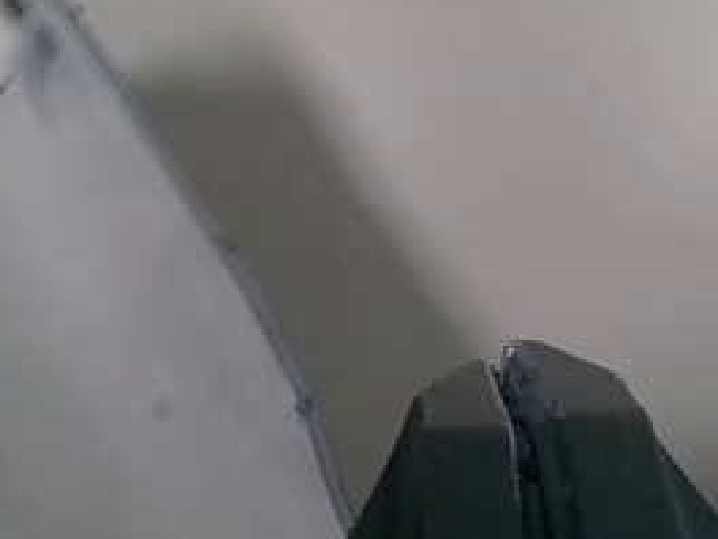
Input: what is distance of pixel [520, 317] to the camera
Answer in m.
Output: Roughly 0.155m
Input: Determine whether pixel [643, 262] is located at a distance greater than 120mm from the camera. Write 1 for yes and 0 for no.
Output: 1
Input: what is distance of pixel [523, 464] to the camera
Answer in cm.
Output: Roughly 7.4cm
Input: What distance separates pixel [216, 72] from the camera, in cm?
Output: Roughly 17.3cm
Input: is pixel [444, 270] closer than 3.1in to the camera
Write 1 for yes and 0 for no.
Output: 0
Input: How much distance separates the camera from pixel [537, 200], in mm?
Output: Roughly 164mm
